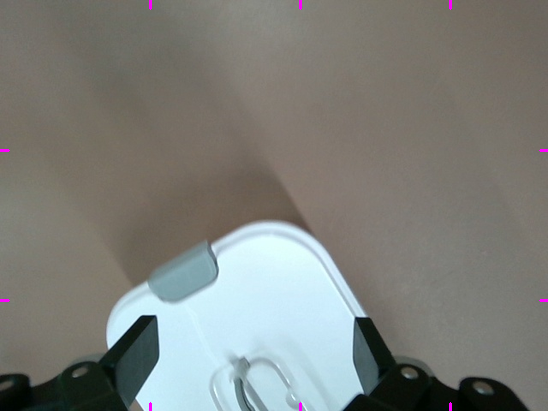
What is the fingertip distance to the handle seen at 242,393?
17.5 centimetres from the fingertips.
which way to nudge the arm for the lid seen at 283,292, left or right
Confirmed: right.
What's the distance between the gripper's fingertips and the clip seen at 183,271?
14.0 centimetres.
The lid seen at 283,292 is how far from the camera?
The camera is 28.7 centimetres from the lid seen at 283,292.
